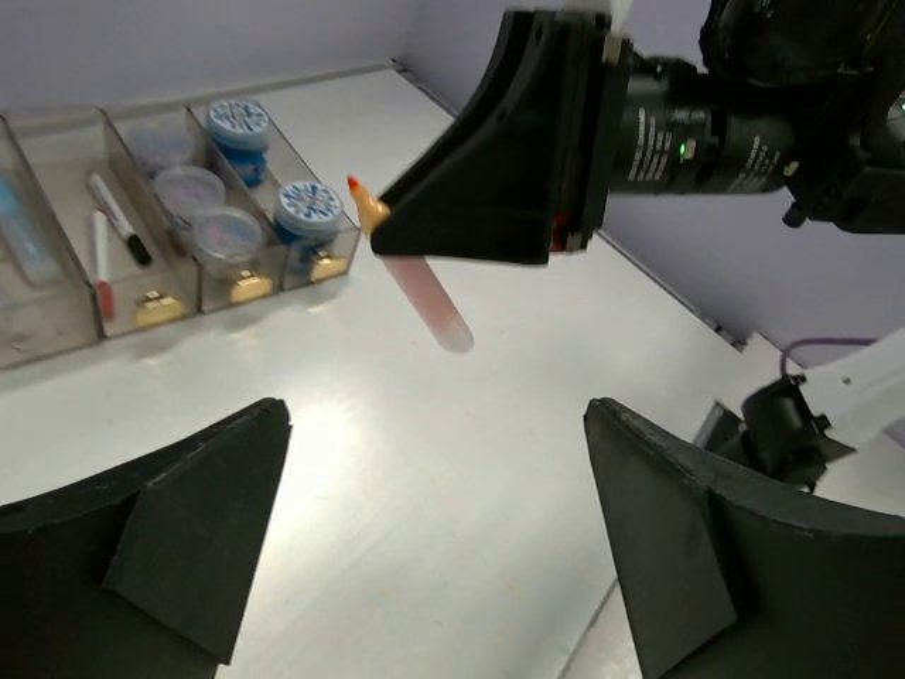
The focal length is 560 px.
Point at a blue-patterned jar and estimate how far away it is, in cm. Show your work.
Position in the image: (236, 120)
Edge pixels: (212, 140), (268, 145)
Size in pixels = sqrt((268 - 212)^2 + (145 - 140)^2) = 56 px
Real size ≈ 5.5 cm
Distance = focal length * real size / size in pixels = 560 * 5.5 / 56 = 55.0 cm
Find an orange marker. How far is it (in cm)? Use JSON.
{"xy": [413, 275], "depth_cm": 26.5}
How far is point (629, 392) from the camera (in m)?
0.635
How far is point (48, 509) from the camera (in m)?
0.075
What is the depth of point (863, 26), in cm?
21.9
